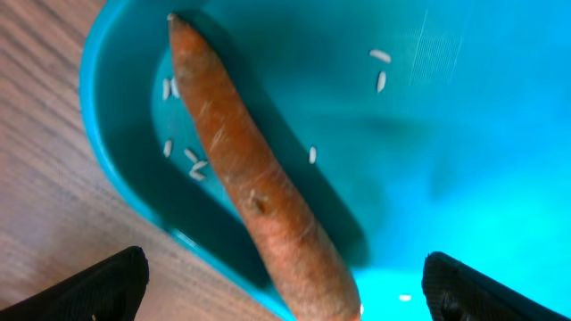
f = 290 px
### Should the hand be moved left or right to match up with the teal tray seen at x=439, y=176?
right

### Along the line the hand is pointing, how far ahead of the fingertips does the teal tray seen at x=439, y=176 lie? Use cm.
2.8 centimetres

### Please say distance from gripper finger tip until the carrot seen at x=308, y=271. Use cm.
1.3 centimetres

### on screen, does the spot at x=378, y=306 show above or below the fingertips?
below

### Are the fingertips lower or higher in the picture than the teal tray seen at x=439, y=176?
lower

